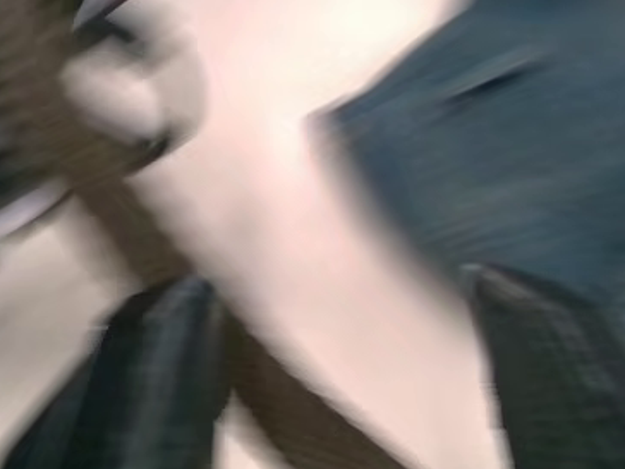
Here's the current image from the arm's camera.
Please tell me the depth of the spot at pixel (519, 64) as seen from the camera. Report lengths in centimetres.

Approximately 33.1 centimetres

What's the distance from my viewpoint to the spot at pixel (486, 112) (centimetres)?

Approximately 31.5 centimetres

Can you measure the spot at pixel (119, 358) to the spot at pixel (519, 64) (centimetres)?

Approximately 30.4 centimetres

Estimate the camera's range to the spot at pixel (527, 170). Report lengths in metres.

Approximately 0.276 metres

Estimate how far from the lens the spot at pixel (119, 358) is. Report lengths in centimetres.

Approximately 7.0 centimetres

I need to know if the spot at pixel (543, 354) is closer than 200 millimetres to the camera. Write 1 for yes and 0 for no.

1

